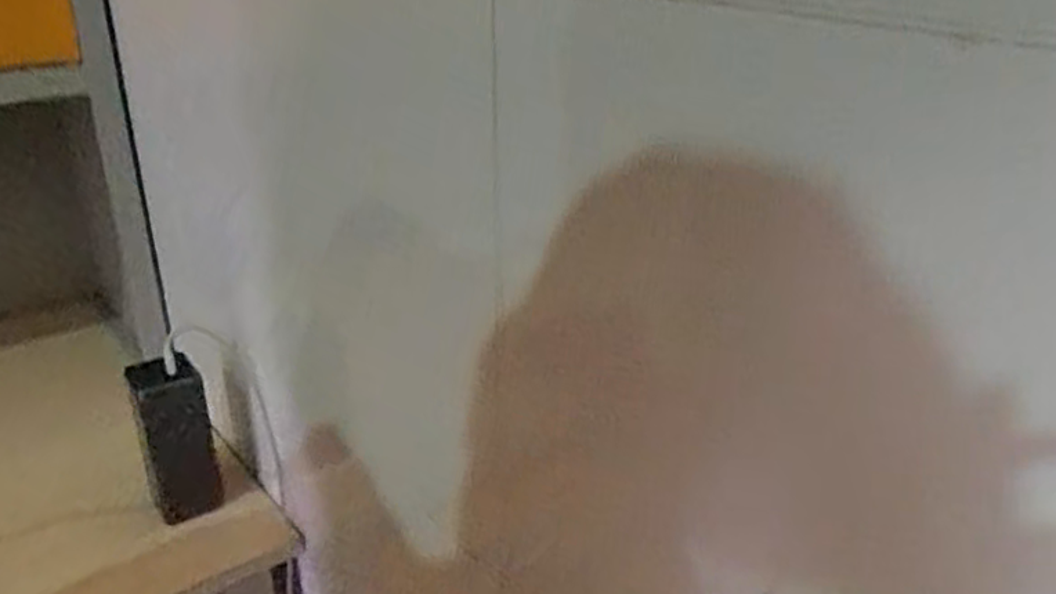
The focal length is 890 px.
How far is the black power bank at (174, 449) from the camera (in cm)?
71.9
